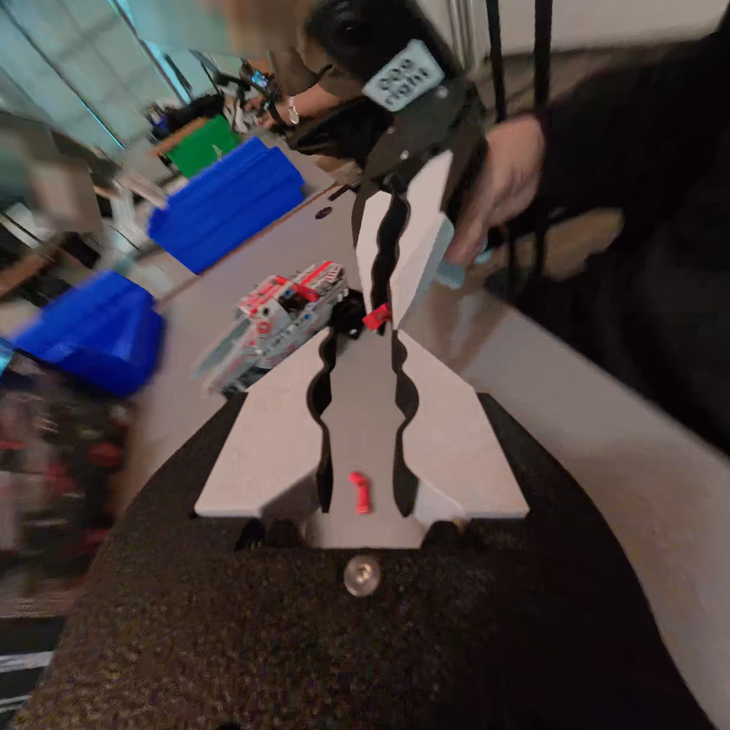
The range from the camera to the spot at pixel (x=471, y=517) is 0.2 feet.
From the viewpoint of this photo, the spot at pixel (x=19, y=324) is 8.1 feet away.
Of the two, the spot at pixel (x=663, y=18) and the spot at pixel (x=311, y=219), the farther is the spot at pixel (x=663, y=18).
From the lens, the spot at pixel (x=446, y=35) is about 9.3 feet away.
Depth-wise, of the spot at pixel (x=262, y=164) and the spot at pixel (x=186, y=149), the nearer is the spot at pixel (x=262, y=164).
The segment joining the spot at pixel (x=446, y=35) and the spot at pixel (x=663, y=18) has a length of 5.8 feet.
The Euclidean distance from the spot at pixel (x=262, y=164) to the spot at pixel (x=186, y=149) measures 3.6 feet.
